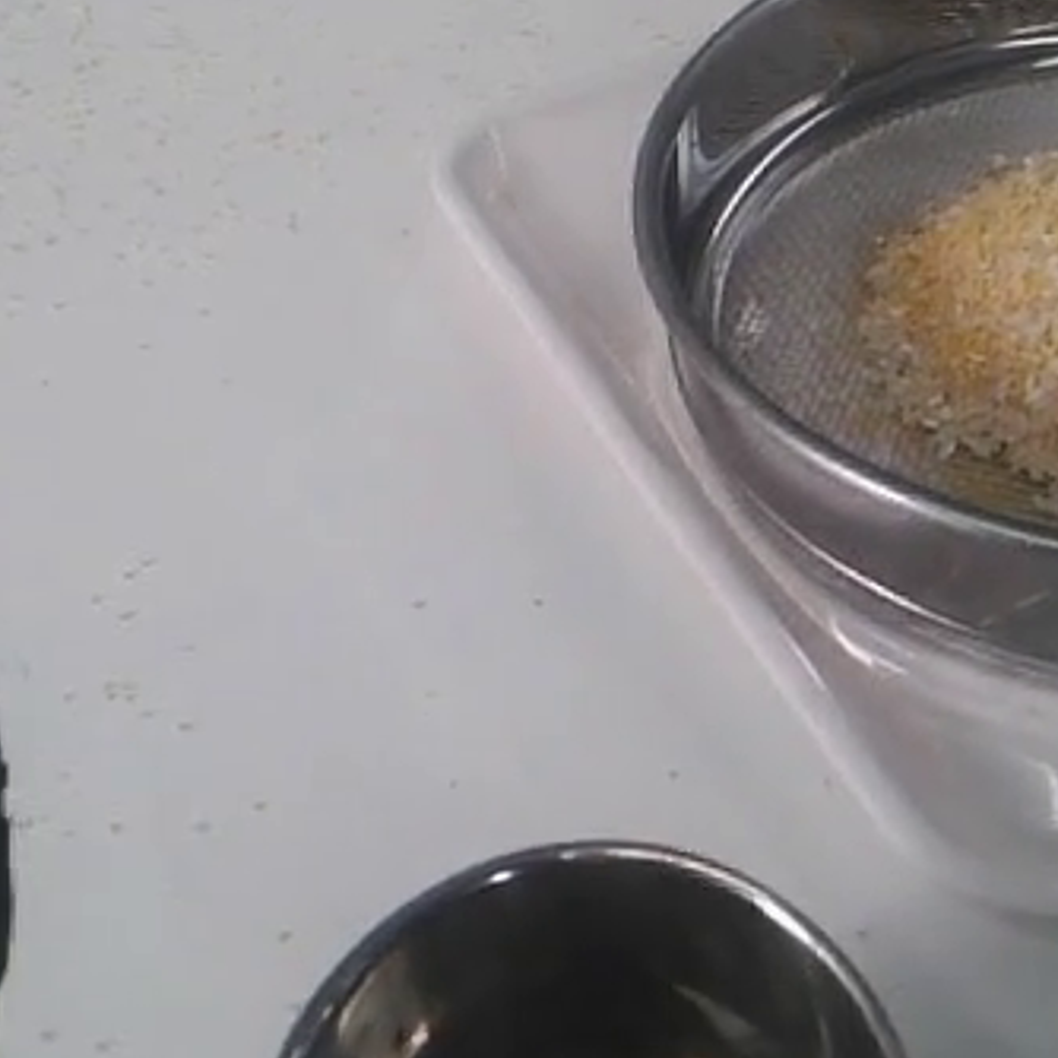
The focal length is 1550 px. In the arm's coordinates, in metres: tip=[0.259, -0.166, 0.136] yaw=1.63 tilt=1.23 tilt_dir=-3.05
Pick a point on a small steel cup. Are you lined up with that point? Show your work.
Small steel cup: at (587, 1037)
Spot straight below the gripper: below the image
Error right in the image ≈ -0.005 m
Error up in the image ≈ 0.026 m
Image right, in the arm's axes = (cos(yaw), sin(yaw)) = (cos(1.63), sin(1.63)) = (-0.059, 0.998)
Image up, in the arm's axes = (-sin(yaw), cos(yaw)) = (-0.998, -0.059)
Move = error right × image right + error up × image up = -0.005 × (-0.059, 0.998) + 0.026 × (-0.998, -0.059) = (-0.026, -0.007) m
Target = tip + move = (0.259, -0.166) + (-0.026, -0.007) = (0.233, -0.173) m
Distance to move = √((-0.026)² + (-0.007)²) = 0.027 m
Lined up (within 0.02 m)? 0.027 ≥ 0.02, so no
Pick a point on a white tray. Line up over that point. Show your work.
White tray: at (600, 280)
Spot straight below the gripper: below the image
Error right in the image ≈ -0.003 m
Error up in the image ≈ 0.229 m
Image right, in the arm's axes = (cos(yaw), sin(yaw)) = (cos(1.63), sin(1.63)) = (-0.059, 0.998)
Image up, in the arm's axes = (-sin(yaw), cos(yaw)) = (-0.998, -0.059)
Move = error right × image right + error up × image up = -0.003 × (-0.059, 0.998) + 0.229 × (-0.998, -0.059) = (-0.228, -0.017) m
Target = tip + move = (0.259, -0.166) + (-0.228, -0.017) = (0.031, -0.183) m
Distance to move = √((-0.228)² + (-0.017)²) = 0.229 m
Already lined up (within 0.02 m)? 0.229 ≥ 0.02, so no
